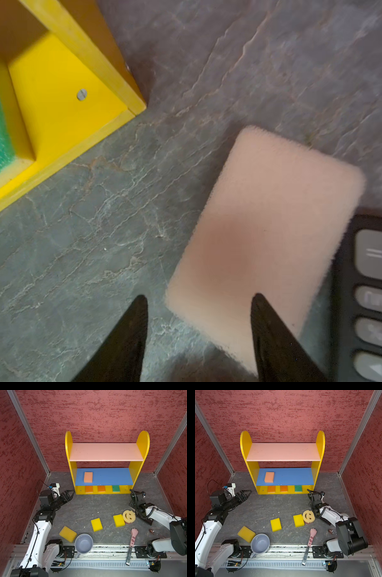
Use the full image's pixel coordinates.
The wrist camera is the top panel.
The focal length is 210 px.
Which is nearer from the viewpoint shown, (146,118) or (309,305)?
(309,305)

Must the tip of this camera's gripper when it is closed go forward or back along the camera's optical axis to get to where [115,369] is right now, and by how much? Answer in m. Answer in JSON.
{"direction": "back", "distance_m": 0.033}

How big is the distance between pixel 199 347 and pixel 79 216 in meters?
0.128

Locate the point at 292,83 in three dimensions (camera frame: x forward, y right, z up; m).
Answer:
(0.149, 0.072, 0.072)

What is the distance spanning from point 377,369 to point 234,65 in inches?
7.30

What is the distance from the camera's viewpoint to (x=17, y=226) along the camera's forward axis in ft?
0.637

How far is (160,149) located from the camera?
16.8cm

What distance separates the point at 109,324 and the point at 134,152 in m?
0.121

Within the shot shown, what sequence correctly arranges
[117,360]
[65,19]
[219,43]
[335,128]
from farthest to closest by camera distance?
1. [219,43]
2. [335,128]
3. [65,19]
4. [117,360]

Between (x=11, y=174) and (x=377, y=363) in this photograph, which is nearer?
(x=377, y=363)

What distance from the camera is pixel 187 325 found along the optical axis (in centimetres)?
14.5

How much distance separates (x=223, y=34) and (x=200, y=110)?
0.199ft

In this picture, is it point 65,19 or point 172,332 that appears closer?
point 65,19

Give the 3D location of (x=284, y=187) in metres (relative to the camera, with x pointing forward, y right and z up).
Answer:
(0.115, 0.050, 0.002)

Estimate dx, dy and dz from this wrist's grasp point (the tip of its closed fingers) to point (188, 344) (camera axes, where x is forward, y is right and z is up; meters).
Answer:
(0.048, -0.003, -0.046)

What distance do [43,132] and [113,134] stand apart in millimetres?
60

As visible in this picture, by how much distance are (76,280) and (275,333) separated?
0.156 metres

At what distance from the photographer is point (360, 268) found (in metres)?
0.110

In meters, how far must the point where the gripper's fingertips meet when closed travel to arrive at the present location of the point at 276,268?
0.047

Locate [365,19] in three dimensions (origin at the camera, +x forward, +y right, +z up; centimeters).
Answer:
(14.2, 12.0, 11.0)

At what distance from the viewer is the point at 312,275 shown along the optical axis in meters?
0.107

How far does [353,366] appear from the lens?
0.102 m

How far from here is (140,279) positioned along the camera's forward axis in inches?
6.24

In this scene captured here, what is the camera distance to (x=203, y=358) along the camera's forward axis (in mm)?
140

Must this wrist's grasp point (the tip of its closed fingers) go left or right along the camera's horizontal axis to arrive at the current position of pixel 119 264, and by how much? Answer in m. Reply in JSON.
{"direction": "left", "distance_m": 0.055}

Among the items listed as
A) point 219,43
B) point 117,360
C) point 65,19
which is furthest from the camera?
point 219,43

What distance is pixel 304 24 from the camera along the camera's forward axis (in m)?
0.152
